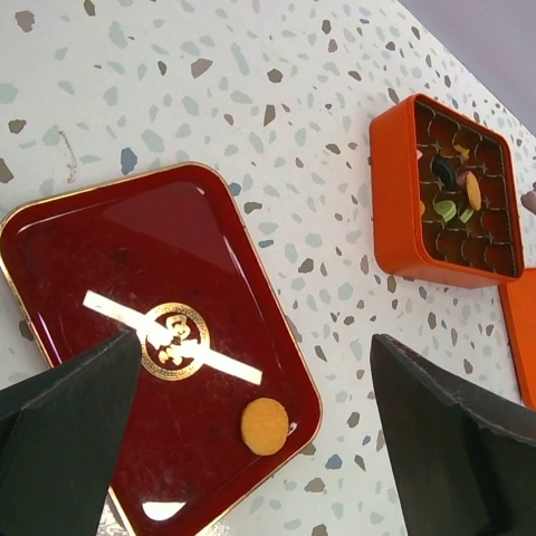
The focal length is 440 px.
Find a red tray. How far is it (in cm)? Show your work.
Position in the image: (151, 240)
Edges: (94, 187), (244, 495)
Apparent span = sqrt((244 - 94)^2 + (495 - 187)^2) = 343 px
True span ≈ 24.0 cm
Depth = focal length * true span / apparent span = 440 * 24.0 / 343 = 30.8 cm
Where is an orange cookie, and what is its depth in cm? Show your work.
Position in the image: (265, 419)
Edges: (265, 398), (265, 455)
Apparent span = 455 - 398 = 57 px
True span ≈ 4.2 cm
Depth = focal length * true span / apparent span = 440 * 4.2 / 57 = 32.4 cm
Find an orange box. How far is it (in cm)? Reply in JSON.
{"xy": [476, 254], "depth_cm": 49.1}
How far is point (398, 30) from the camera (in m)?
0.553
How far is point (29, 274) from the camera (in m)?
0.276
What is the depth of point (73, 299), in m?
0.287
